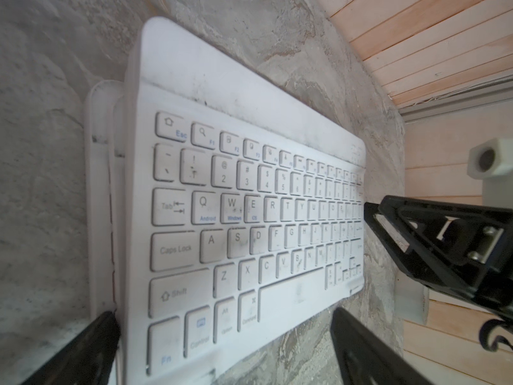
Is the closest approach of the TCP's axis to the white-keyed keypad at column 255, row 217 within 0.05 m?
yes
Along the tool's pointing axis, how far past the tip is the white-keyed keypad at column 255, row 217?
approx. 0.047 m
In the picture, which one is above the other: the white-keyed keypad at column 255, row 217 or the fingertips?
the white-keyed keypad at column 255, row 217
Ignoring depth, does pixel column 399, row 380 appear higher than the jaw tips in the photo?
no
